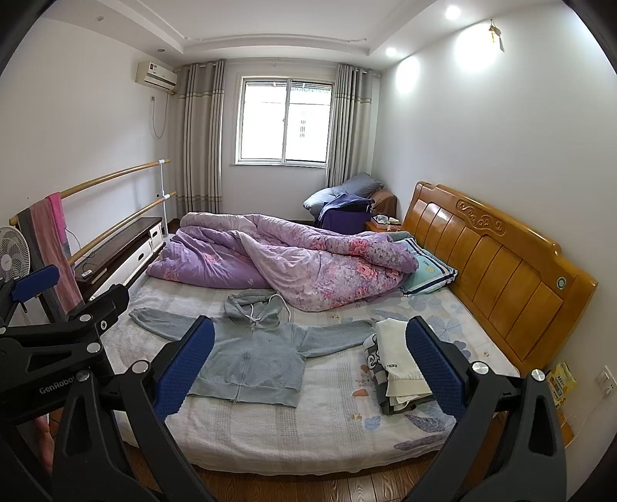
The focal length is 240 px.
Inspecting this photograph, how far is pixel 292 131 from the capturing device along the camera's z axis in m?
3.246

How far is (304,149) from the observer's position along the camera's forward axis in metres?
3.404

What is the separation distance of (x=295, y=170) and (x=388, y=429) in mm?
3411

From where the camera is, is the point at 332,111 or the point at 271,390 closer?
the point at 271,390

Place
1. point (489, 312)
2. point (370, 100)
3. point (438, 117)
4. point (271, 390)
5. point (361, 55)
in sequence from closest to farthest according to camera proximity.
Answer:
1. point (271, 390)
2. point (489, 312)
3. point (438, 117)
4. point (361, 55)
5. point (370, 100)

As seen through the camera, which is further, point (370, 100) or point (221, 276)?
point (370, 100)

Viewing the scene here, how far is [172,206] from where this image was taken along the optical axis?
3.212 metres

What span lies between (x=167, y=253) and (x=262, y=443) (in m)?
1.227

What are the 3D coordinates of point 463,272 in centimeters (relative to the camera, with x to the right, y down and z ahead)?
(96.9, 13.3, 129.7)

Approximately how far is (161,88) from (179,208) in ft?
6.306

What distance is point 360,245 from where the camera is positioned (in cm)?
138.1

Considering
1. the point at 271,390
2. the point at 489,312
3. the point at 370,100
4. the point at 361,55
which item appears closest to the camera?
the point at 271,390

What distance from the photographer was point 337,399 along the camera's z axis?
27.61 inches

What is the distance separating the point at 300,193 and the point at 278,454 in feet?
11.246

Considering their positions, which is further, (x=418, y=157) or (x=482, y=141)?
(x=418, y=157)

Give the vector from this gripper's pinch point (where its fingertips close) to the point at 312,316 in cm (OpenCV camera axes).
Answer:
(0.1, 29.0, 105.2)

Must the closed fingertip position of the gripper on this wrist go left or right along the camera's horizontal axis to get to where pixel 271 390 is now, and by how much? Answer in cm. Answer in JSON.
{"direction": "left", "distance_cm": 13.6}

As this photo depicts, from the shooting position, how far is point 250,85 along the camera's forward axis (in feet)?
9.202

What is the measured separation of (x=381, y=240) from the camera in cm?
138.1

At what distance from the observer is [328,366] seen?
0.840 metres

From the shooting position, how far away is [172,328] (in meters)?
0.876

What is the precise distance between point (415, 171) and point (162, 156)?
333.2cm

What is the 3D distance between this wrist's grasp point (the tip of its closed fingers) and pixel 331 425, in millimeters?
697

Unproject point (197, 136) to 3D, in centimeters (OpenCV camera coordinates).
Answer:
(-168.1, -168.7, 288.5)

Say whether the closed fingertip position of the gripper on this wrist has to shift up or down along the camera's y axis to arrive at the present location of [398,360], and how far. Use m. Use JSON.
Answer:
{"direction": "down", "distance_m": 0.343}

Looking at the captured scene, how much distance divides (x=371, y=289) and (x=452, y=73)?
6.250ft

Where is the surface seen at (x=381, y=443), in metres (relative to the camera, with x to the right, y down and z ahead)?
(0.215, 0.596, 0.537)
